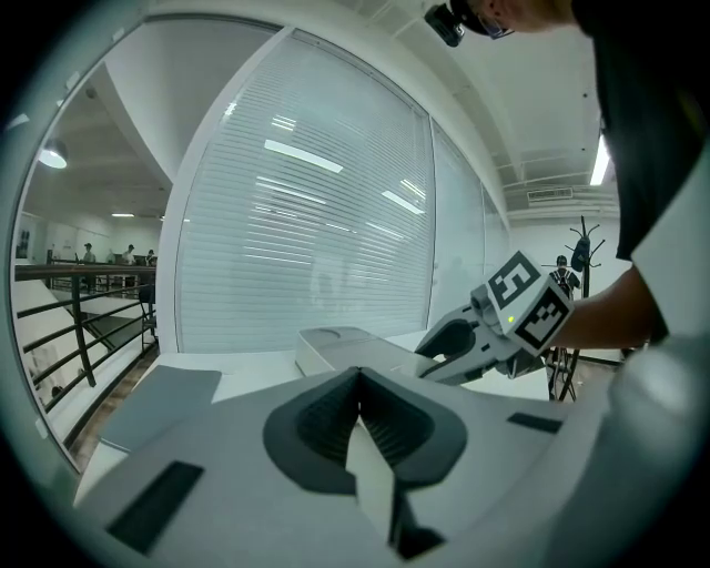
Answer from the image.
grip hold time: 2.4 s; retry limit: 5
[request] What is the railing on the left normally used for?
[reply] It is normally used to keep people from falling over an edge.
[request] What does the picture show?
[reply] A fisheye view from a gripper over a white table shows a person in a dark top using another gripper with black-and-white markers, beside a glass partition with blinds and a railing beyond.
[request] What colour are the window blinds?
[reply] The blinds are white.
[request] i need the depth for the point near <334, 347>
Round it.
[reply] about 35cm
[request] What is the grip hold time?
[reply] The grip hold time is 2.4 s.
